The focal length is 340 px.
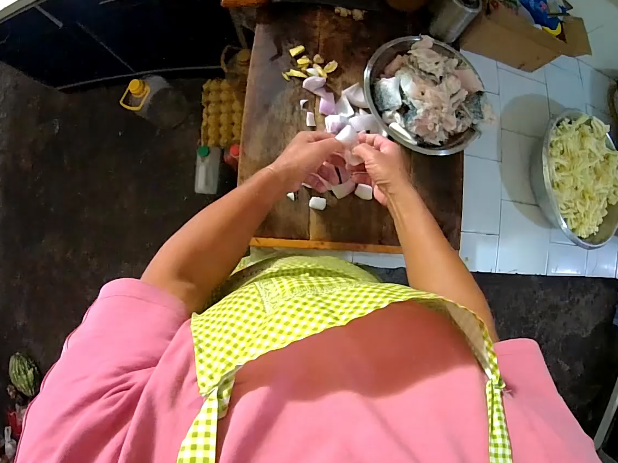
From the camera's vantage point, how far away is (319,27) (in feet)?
1.809

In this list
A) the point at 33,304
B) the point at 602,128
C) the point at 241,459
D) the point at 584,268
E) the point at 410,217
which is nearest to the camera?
the point at 241,459

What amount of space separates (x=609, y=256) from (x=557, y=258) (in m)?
0.243

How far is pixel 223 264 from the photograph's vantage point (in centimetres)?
36.3

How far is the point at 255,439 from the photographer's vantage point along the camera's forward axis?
143 mm

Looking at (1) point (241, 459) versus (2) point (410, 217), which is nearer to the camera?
(1) point (241, 459)

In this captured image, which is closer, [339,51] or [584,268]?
[339,51]

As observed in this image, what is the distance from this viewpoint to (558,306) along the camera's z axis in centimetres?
135.7

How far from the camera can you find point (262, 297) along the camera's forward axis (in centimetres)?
22.5

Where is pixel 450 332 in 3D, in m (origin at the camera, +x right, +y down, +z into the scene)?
(0.105, 0.074, 0.226)

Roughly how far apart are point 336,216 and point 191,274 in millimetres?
297

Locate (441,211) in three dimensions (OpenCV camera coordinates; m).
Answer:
(0.234, -0.039, 0.564)

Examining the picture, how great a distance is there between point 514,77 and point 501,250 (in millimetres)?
398

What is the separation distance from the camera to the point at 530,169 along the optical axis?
608mm

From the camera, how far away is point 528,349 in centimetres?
25.1

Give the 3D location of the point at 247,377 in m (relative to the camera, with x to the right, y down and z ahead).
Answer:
(-0.037, 0.084, 0.180)

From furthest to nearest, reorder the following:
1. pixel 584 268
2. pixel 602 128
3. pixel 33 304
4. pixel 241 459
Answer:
pixel 33 304 → pixel 584 268 → pixel 602 128 → pixel 241 459

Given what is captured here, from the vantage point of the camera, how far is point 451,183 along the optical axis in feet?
1.854

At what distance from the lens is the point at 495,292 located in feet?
4.460

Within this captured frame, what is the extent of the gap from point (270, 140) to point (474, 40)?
452mm

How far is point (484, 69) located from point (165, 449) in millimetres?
797

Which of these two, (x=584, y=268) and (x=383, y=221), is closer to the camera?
(x=383, y=221)

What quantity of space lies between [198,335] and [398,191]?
0.325 metres
